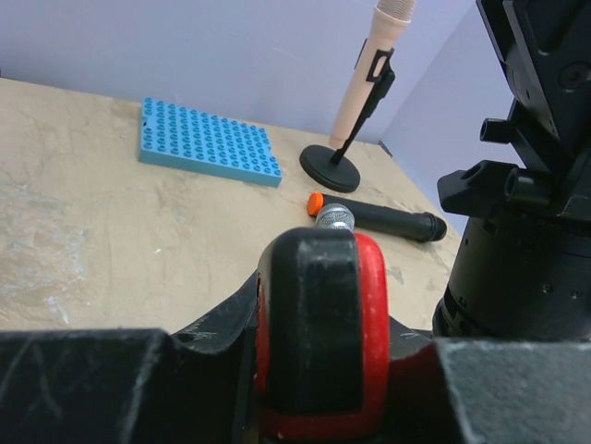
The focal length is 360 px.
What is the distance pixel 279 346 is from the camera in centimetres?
5.6

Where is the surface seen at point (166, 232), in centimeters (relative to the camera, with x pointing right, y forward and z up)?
(-14.3, 38.1, -0.5)

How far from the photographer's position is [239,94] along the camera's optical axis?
648mm

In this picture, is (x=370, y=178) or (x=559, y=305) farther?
(x=370, y=178)

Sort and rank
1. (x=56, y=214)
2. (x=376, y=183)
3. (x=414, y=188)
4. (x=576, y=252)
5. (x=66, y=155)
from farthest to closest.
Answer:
(x=414, y=188)
(x=376, y=183)
(x=66, y=155)
(x=56, y=214)
(x=576, y=252)

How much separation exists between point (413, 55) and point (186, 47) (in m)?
0.457

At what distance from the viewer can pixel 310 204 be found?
513 millimetres

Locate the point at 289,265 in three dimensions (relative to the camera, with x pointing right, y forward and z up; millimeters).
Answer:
(-2, 58, -6)

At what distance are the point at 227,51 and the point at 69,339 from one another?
0.630 m

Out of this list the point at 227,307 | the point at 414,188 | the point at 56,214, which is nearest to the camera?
the point at 227,307

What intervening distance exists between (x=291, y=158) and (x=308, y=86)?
17.7cm

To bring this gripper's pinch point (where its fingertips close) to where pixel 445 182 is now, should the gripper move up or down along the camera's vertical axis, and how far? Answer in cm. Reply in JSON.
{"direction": "up", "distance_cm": 3.6}

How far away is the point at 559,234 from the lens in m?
0.118

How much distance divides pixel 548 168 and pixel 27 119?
49.9 centimetres

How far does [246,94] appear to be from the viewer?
2.144 ft

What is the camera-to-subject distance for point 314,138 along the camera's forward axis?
0.713 meters

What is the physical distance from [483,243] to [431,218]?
46.4 centimetres

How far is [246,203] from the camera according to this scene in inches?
18.68

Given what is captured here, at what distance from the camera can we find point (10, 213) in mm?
318

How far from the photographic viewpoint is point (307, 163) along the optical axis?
60.2 centimetres

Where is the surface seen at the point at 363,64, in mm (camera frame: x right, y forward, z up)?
(83, 495, 223)

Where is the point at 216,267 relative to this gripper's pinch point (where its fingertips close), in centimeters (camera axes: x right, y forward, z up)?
(-8.8, 22.8, -2.4)

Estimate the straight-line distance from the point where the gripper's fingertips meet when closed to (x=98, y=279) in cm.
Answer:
23.9

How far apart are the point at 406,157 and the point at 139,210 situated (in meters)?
0.625

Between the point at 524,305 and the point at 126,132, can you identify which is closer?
the point at 524,305

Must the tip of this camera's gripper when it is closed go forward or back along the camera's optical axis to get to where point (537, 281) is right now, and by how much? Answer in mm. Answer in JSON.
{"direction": "back", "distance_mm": 23}
